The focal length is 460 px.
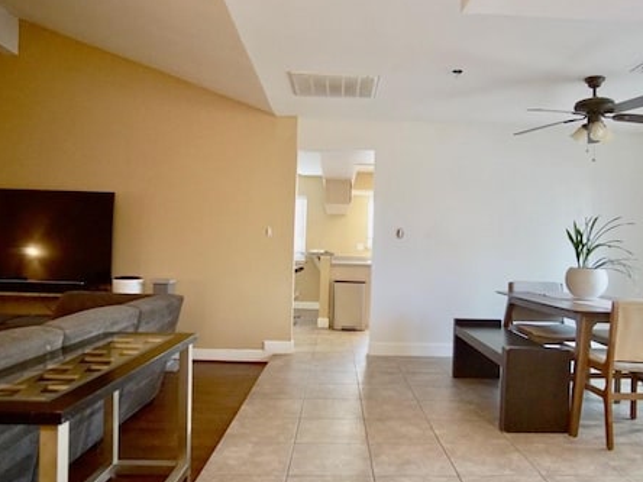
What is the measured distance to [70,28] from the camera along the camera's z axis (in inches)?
176

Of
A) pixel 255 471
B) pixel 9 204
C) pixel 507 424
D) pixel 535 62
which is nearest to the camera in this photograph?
pixel 255 471

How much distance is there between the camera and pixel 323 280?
6.81 meters

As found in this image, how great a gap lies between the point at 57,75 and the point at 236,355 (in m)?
3.38

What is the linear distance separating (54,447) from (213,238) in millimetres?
3767

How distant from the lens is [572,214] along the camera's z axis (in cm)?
488

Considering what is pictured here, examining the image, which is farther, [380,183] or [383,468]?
[380,183]

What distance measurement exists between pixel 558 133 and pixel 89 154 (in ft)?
16.3

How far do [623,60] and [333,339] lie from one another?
4177 mm

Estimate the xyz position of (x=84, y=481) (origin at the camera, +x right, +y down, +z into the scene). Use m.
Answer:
(-1.09, 1.12, 2.25)

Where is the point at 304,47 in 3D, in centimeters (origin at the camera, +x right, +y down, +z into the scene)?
(-11, -136, 328)

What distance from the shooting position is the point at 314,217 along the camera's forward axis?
28.2 ft

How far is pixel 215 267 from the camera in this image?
493 cm

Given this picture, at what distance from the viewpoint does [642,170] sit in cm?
485

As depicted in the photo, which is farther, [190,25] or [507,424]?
[190,25]

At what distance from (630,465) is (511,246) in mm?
2843

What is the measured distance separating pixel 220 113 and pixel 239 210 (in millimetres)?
1021

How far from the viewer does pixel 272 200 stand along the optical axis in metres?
4.91

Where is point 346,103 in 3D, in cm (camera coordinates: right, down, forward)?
(25, -131, 444)

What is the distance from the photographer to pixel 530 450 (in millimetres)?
2500

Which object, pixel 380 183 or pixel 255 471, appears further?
pixel 380 183

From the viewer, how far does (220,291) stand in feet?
16.1

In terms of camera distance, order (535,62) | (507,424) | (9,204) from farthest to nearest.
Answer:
(9,204) > (535,62) > (507,424)
